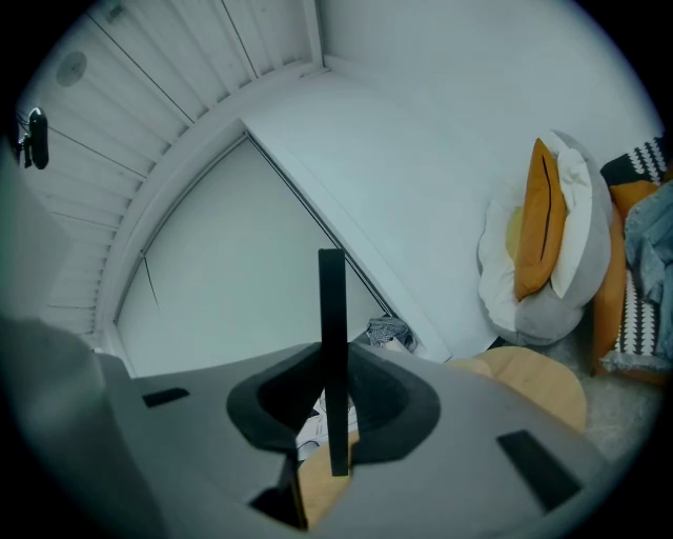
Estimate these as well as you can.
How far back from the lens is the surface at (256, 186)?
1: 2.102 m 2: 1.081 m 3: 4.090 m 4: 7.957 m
2
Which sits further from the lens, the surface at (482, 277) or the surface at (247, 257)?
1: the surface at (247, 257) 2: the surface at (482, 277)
1
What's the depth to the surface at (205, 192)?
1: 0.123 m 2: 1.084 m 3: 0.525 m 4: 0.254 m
2
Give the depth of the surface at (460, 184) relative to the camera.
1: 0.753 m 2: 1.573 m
1
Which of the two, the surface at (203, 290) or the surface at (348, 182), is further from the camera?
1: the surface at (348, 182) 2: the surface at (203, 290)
2
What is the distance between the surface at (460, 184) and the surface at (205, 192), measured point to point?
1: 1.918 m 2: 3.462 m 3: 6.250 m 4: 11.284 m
1
